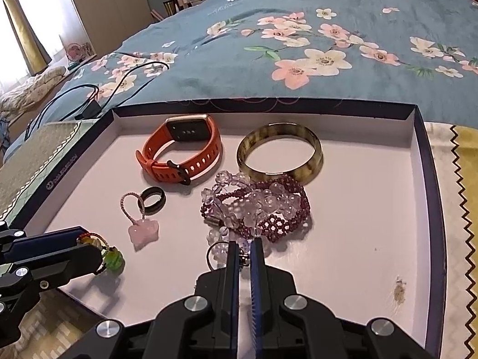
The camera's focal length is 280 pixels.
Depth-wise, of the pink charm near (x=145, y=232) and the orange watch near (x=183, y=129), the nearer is the pink charm.
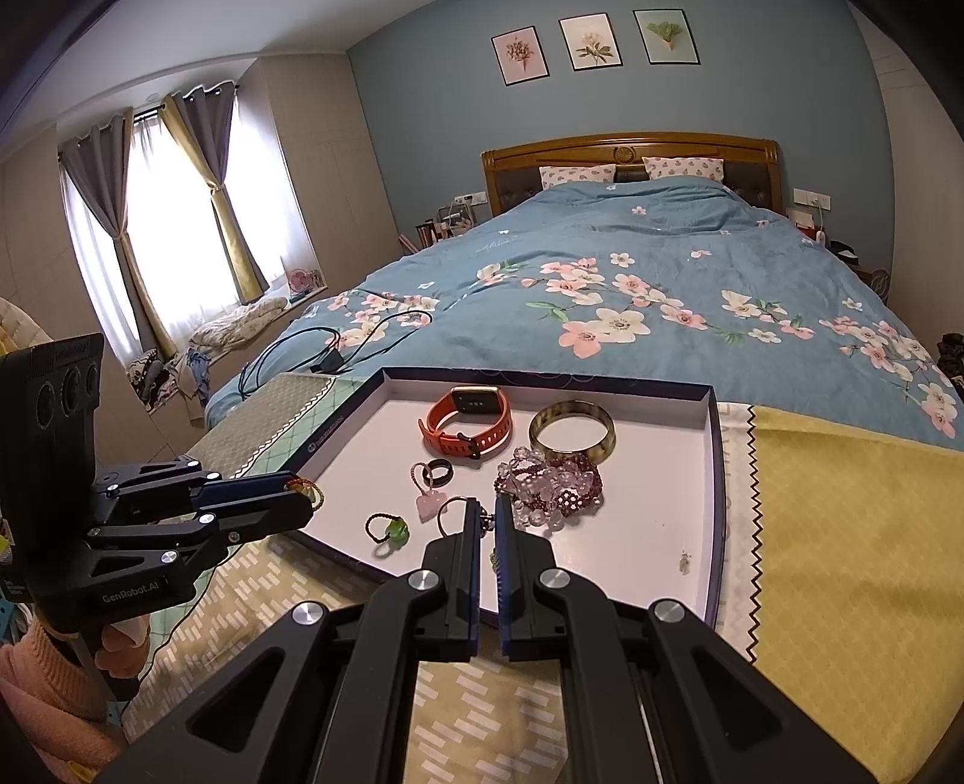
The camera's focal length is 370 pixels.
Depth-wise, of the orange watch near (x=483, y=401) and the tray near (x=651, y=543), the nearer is the tray.
